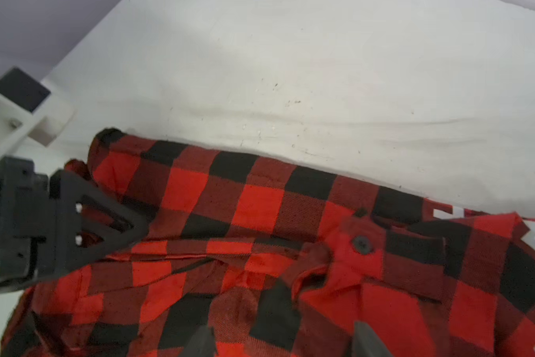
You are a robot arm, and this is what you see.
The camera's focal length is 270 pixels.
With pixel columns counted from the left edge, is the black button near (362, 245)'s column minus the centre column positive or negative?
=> positive
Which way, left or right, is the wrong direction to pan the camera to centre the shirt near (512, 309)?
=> left
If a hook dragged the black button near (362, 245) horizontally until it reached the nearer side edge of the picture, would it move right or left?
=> right
